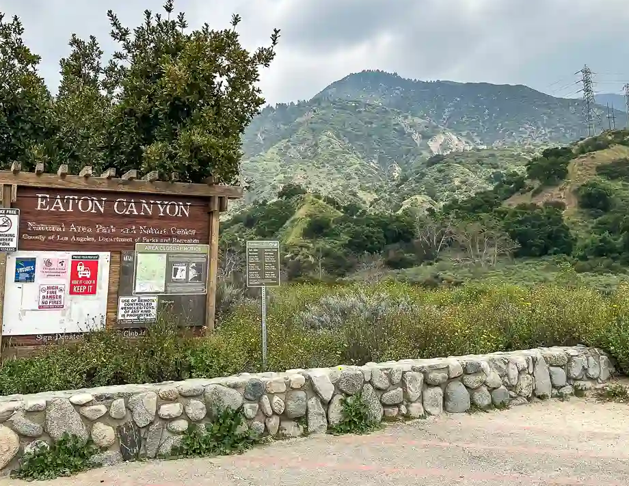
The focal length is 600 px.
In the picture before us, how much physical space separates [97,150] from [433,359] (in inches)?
214

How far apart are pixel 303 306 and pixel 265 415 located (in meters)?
5.61

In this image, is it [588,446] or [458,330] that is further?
[458,330]

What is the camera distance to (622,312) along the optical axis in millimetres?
8616

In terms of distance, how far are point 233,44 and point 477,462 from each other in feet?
21.0

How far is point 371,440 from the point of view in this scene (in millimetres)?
5623

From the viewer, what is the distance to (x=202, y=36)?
8185mm

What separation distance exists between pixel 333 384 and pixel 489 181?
7083 cm

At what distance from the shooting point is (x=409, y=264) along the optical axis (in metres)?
43.8

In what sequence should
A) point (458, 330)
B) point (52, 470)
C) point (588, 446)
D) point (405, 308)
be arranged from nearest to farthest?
point (52, 470)
point (588, 446)
point (458, 330)
point (405, 308)

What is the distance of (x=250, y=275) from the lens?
6.94 metres

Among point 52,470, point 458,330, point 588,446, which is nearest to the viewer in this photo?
point 52,470

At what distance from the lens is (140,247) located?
695 centimetres

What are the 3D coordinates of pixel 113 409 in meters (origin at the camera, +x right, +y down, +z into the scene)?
(-1.66, 1.37, 5.00)

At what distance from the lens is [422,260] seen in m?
44.5

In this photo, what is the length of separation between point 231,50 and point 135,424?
5.48 metres

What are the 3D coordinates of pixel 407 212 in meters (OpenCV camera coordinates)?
(8.80, -2.91, 56.07)

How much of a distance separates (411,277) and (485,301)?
25.4m

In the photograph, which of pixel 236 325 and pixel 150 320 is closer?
pixel 150 320

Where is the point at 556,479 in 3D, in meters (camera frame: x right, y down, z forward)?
(1.89, 1.84, 4.68)

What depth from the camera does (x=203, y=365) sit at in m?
6.06

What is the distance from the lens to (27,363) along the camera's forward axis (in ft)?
19.3

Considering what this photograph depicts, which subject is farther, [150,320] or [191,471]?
[150,320]
